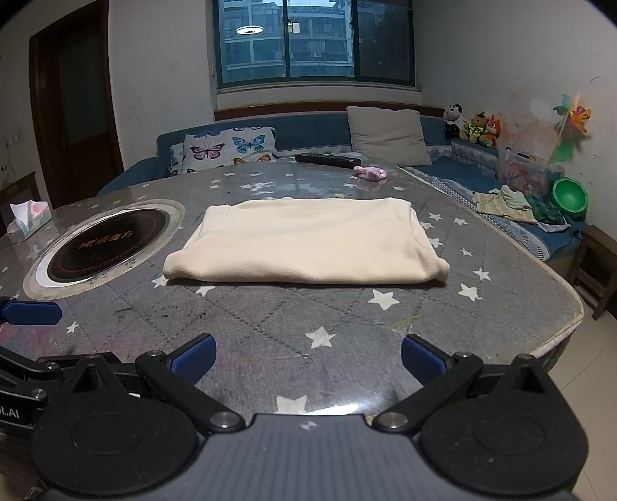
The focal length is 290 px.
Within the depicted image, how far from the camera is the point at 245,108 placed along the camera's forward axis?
77.62 inches

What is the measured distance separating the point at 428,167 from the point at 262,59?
6.046ft

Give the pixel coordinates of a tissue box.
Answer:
(29, 220)

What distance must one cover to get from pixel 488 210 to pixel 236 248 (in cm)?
135.2

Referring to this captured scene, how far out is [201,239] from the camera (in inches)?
11.46

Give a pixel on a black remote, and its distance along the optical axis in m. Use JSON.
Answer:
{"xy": [328, 159], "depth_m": 0.632}

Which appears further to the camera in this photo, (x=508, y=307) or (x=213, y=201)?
(x=213, y=201)

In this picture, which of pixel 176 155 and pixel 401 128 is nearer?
pixel 176 155

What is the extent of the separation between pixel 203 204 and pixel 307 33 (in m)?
2.73

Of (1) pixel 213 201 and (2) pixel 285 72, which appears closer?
(1) pixel 213 201

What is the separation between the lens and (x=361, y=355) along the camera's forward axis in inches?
7.56

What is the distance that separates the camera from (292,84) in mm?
2183

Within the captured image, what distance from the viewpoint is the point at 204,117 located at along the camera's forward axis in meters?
1.80

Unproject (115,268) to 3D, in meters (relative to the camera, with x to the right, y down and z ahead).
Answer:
(-0.247, 0.001, 0.305)

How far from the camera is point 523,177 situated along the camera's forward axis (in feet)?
4.25

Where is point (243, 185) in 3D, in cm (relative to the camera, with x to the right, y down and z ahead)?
(-12.5, -15.8, 53.0)

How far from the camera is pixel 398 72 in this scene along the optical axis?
242.8 centimetres

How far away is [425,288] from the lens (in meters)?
0.25

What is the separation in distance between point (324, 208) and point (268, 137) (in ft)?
5.02
